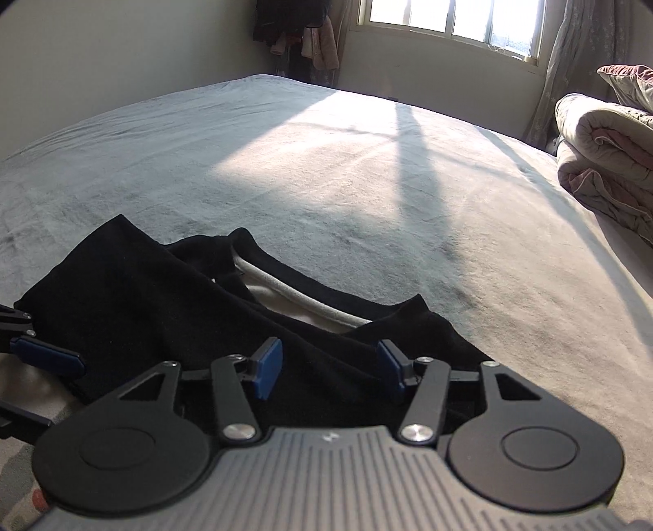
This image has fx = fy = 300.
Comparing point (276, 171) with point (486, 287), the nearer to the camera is point (486, 287).
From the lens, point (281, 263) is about 23.6 cm away.
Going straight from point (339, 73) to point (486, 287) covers 243.3 cm.
